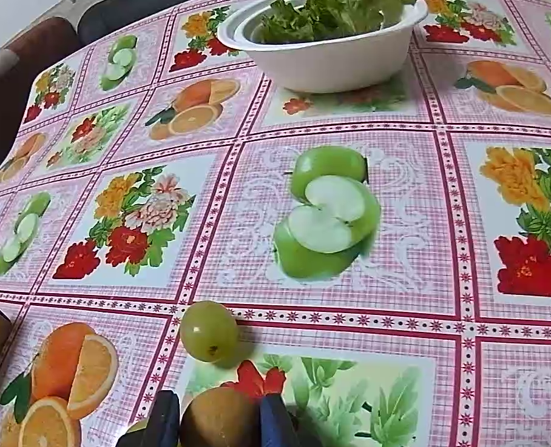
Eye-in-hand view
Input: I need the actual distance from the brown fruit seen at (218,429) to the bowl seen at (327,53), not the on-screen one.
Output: about 8 inches
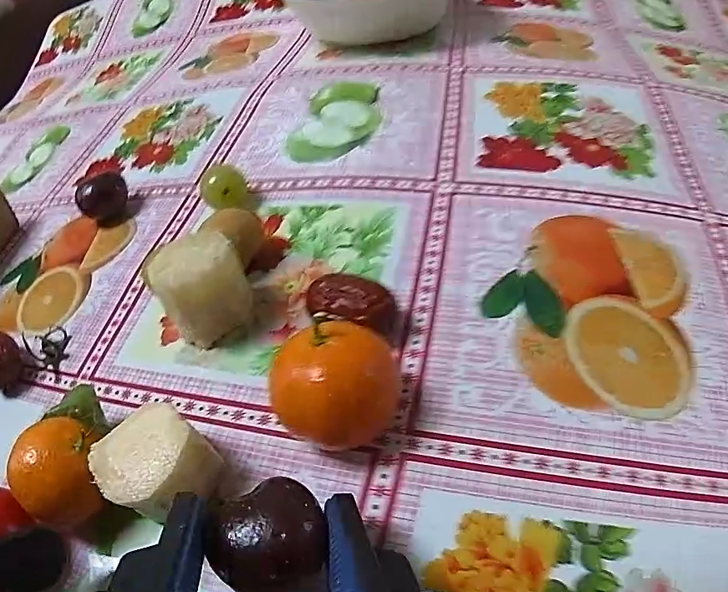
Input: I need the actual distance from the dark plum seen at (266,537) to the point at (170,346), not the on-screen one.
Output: about 4 inches
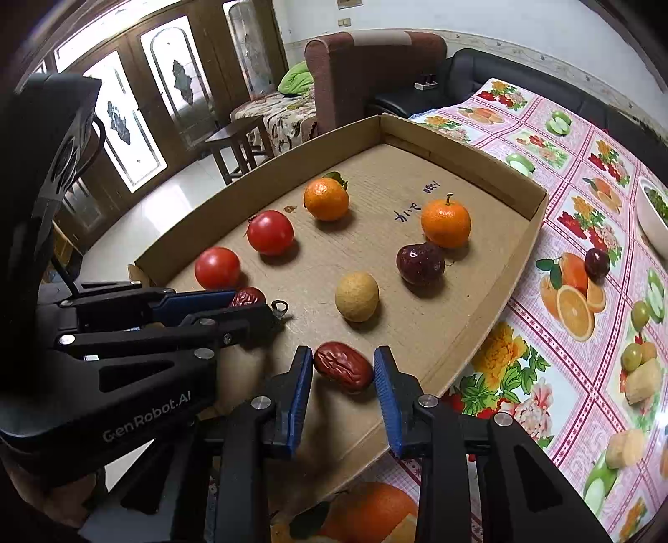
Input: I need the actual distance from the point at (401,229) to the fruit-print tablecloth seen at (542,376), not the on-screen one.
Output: about 6 inches
